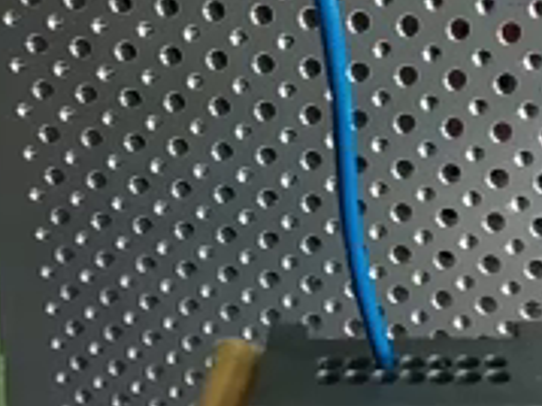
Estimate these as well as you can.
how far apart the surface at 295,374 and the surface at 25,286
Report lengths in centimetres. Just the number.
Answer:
36.4
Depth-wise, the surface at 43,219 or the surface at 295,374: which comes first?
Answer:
surface at 295,374
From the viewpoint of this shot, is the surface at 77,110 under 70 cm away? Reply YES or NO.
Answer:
YES
